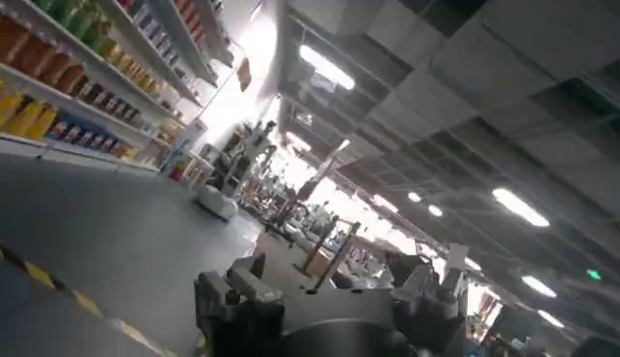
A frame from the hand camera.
Prompt: Camera-wise, the spot at [48, 288] or the spot at [168, 23], which is closer?
Response: the spot at [48, 288]

Prompt: Camera-wise, the spot at [21, 61] or the spot at [16, 320], which is closer?
Response: the spot at [16, 320]

Prompt: Camera-wise, the spot at [307, 158] or the spot at [168, 123], which is closer?
Response: the spot at [168, 123]

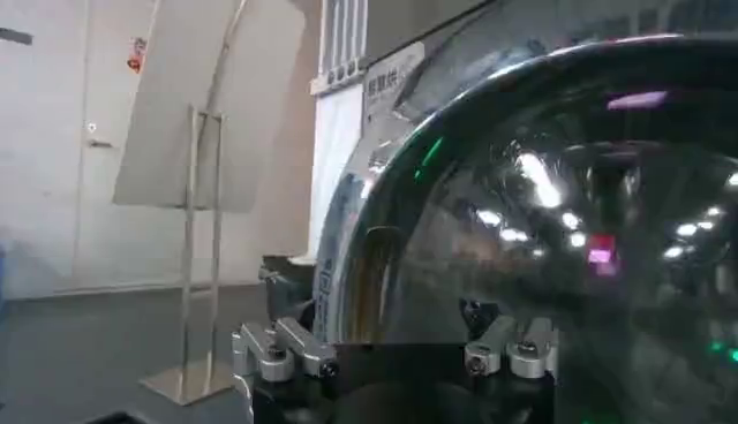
Prompt: Camera-wise, the spot at [143, 168] or the spot at [2, 202], which is closer?
Response: the spot at [143, 168]

Prompt: Camera-wise, the spot at [392, 70] or the spot at [164, 180], which is closer?
Response: the spot at [392, 70]

Prompt: Camera-wise, the spot at [165, 96] or the spot at [415, 52], which is closer?
Response: the spot at [415, 52]

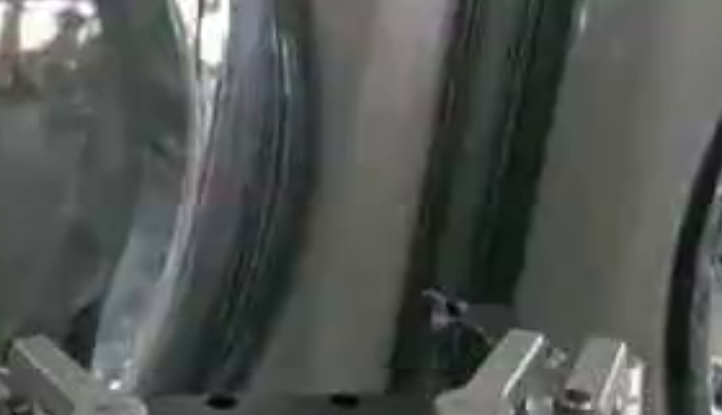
Prompt: Camera-wise, the spot at [653, 68] or the spot at [346, 274], which is closer?
Response: the spot at [653, 68]

